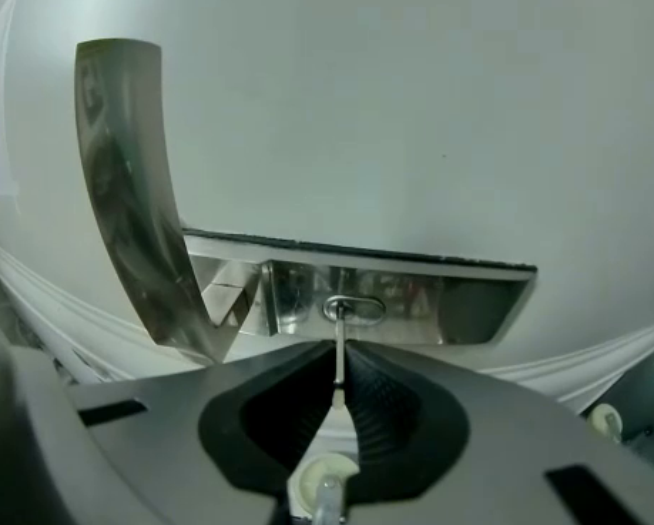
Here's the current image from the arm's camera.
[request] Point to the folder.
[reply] I'd need a view that shows the folder, and this one doesn't.
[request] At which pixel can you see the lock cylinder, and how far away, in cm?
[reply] <352, 308>, 12.8 cm
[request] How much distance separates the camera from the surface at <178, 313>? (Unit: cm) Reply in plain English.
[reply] From the viewpoint of this photo, the surface at <178, 313> is 7.4 cm away.
